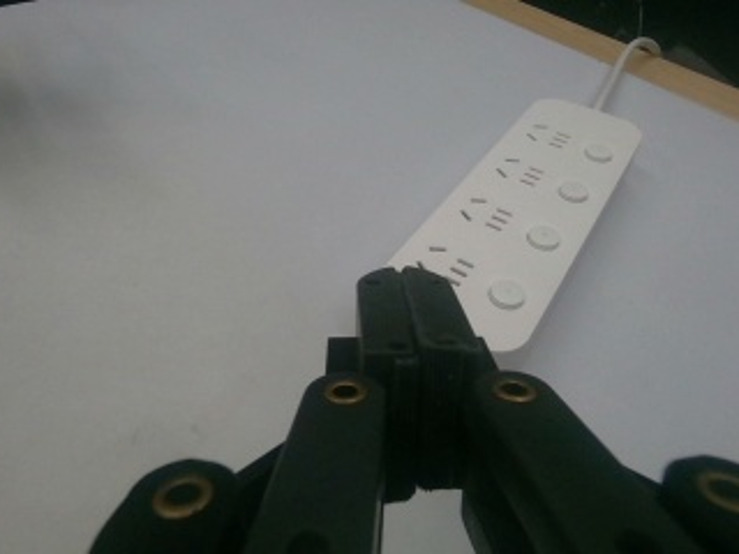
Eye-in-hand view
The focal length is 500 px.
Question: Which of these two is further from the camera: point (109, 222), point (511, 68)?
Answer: point (511, 68)

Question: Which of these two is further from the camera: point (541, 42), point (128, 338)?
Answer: point (541, 42)

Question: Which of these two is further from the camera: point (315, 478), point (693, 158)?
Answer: point (693, 158)

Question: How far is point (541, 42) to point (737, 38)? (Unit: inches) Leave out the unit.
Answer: 64.1

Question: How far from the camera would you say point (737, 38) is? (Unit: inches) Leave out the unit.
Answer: 63.7

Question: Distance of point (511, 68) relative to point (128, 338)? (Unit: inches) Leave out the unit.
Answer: 14.1

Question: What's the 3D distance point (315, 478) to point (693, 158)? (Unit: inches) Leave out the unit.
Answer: 14.6

